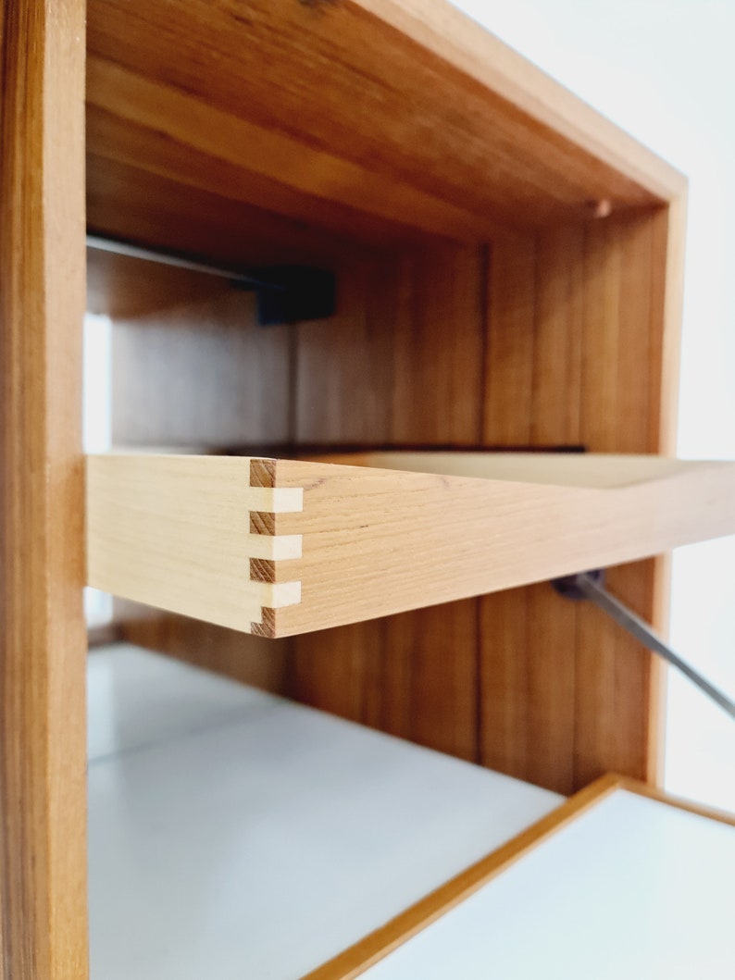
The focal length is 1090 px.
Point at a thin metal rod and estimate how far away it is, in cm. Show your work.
Location: (176, 261)
Endpoints: (87, 239), (281, 288)
Span in pixels = √((281 − 87)² + (288 − 239)²) = 200 px
Actual span ≈ 14.0 cm
Distance from the camera = focal length × actual span / span in pixels = 1090 × 14.0 / 200 = 76.3 cm
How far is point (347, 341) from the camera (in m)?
0.83
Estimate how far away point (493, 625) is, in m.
0.76
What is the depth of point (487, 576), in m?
0.48
